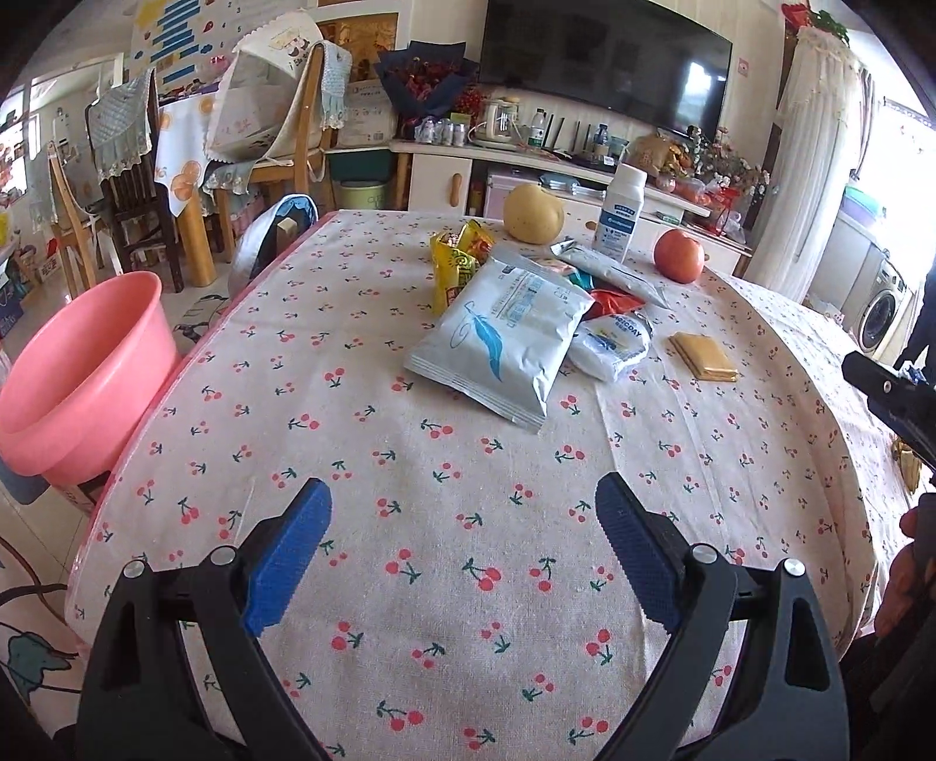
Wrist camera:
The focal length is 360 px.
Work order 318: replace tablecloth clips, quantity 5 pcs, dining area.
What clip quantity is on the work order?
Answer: 5 pcs
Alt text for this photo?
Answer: Gripper facing snacks and fruit on a cherry-print tablecloth
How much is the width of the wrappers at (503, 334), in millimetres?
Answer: 84
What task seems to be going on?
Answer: Picking up items from a table
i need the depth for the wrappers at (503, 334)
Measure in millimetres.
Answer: 232
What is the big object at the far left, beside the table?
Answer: It is a pink plastic tub.
